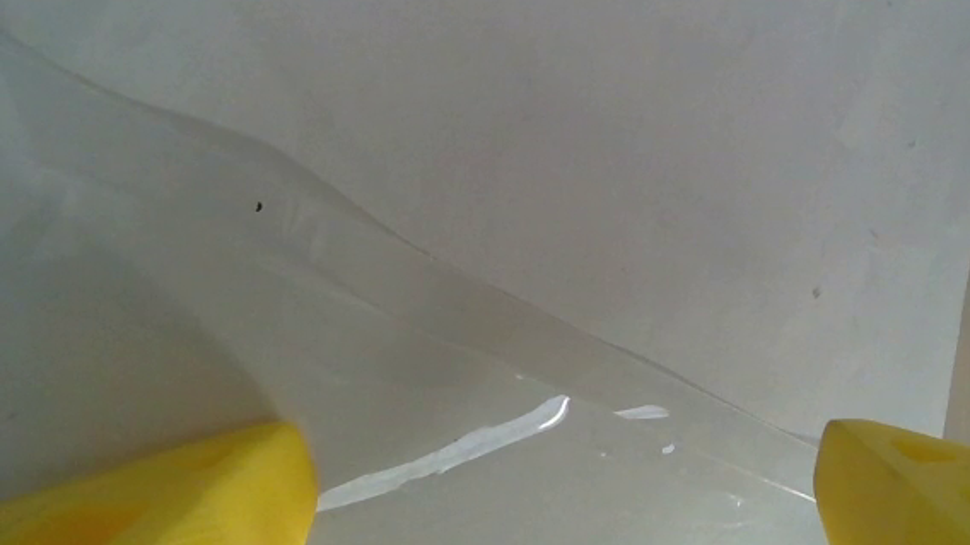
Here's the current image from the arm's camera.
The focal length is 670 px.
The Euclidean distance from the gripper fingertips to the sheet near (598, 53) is 58 mm.
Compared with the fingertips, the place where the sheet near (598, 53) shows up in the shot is higher.
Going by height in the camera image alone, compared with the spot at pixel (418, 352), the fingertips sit lower.
